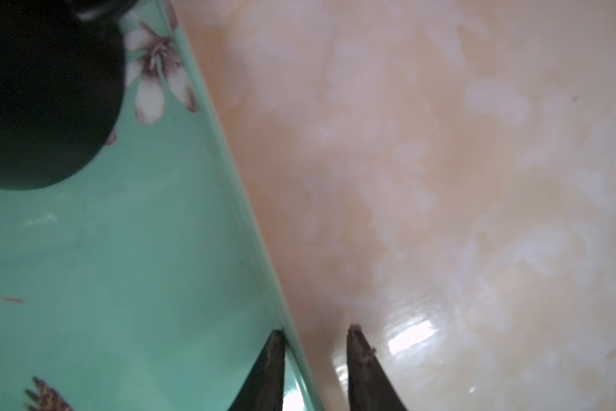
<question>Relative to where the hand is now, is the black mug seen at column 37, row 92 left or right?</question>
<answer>left</answer>
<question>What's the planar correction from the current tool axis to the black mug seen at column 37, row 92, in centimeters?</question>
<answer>left 8.9, up 8.4</answer>
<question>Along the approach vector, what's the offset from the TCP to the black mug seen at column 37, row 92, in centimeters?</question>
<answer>1.9</answer>
